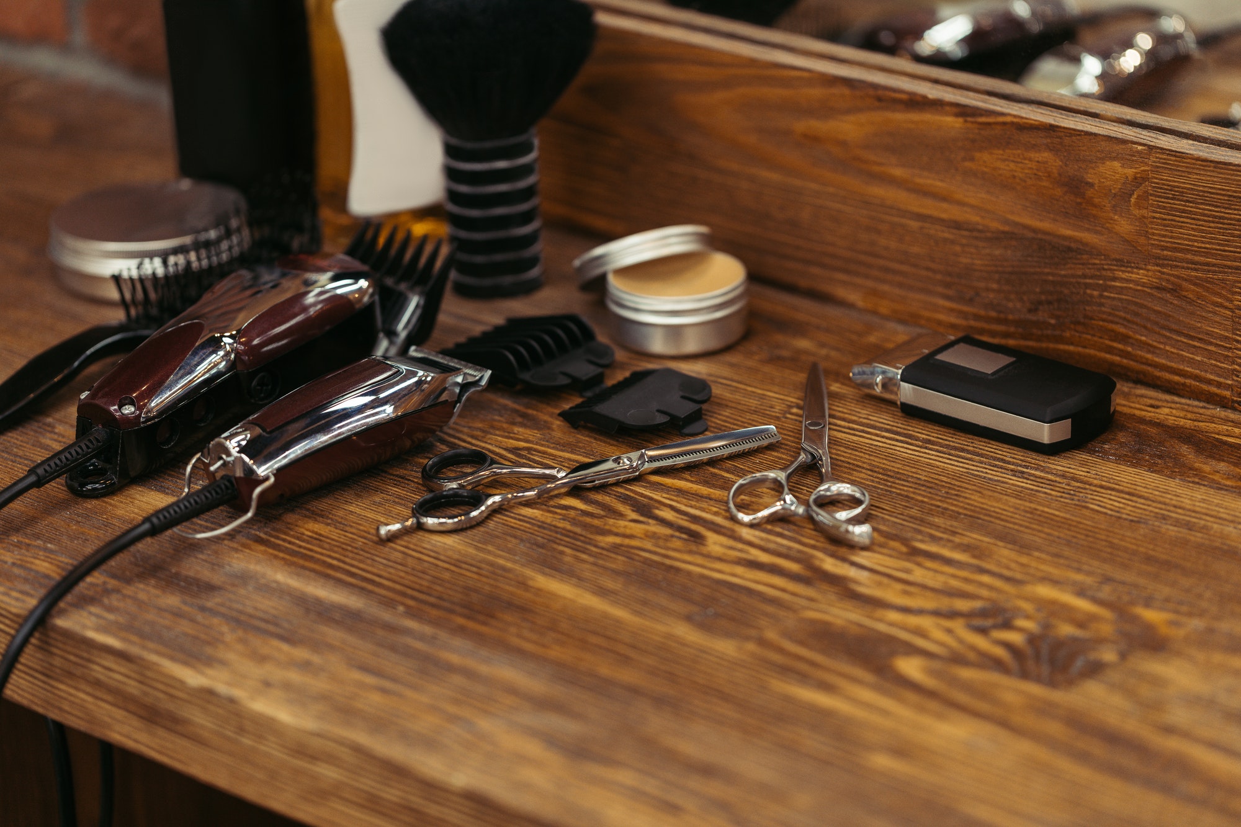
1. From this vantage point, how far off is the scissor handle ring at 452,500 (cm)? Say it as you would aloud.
Seventy-four centimetres.
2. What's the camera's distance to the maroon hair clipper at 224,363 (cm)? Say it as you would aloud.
Seventy-six centimetres.
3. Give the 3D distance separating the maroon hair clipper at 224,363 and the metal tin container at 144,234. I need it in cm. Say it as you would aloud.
Nineteen centimetres.
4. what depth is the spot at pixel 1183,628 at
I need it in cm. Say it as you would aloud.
Sixty-seven centimetres.
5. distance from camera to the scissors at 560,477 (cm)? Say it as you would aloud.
Seventy-five centimetres.
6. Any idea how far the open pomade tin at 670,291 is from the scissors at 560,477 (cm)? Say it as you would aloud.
Fourteen centimetres.
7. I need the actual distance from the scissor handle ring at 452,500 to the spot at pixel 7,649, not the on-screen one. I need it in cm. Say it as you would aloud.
Eighteen centimetres.
